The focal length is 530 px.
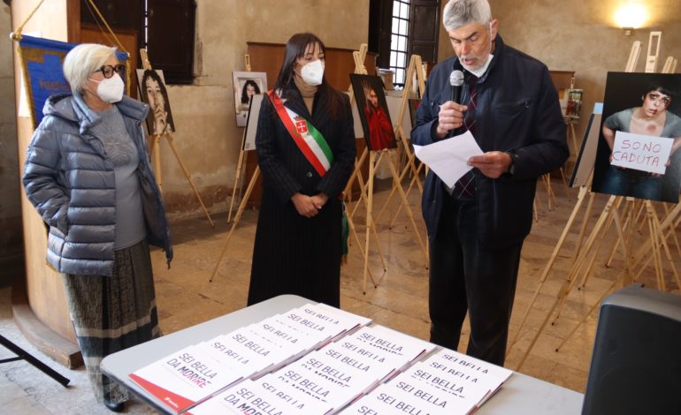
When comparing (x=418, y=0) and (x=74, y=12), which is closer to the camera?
(x=74, y=12)

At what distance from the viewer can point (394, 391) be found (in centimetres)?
104

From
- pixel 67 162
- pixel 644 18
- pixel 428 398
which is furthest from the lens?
pixel 644 18

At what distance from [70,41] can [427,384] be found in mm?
2491

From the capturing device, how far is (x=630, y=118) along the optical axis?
2.40 metres

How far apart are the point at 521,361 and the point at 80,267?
2223 mm

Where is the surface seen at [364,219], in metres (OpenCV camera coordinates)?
(0.28, 0.14, 6.12)

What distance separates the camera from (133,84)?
516cm

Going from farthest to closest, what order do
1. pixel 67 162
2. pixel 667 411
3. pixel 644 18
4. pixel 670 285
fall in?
pixel 644 18
pixel 670 285
pixel 67 162
pixel 667 411

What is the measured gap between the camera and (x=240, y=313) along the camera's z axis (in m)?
1.43

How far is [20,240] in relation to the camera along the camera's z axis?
13.8 feet

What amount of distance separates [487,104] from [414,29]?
10049 mm

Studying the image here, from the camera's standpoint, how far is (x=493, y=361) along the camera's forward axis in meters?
2.06

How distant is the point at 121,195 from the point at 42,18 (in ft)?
3.98

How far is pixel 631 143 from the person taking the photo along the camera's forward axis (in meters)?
2.41

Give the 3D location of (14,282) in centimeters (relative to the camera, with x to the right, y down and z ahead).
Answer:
(-223, 51, 365)

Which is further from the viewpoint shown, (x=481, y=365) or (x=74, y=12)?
(x=74, y=12)

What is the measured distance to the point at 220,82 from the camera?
6.17 m

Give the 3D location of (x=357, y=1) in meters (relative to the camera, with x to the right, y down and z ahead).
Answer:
(0.26, -3.06, 7.93)

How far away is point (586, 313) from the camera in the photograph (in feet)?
12.5

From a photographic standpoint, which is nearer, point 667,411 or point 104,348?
point 667,411

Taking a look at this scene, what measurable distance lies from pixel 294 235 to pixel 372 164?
1442 millimetres

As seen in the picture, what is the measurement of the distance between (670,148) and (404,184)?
712 cm
